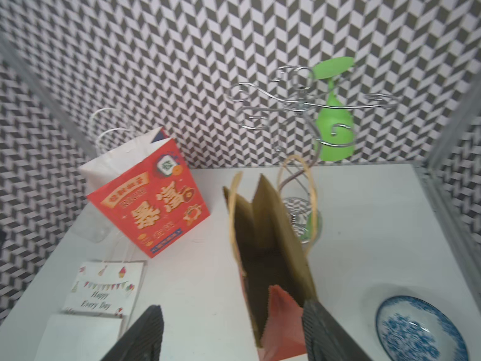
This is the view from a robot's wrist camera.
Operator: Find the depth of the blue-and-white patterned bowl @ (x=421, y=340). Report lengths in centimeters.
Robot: 35.5
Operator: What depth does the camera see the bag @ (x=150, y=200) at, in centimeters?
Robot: 50.7
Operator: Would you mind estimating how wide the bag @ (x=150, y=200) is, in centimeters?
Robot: 21.5
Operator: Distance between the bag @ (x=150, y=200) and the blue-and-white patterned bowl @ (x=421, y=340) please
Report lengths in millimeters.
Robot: 581
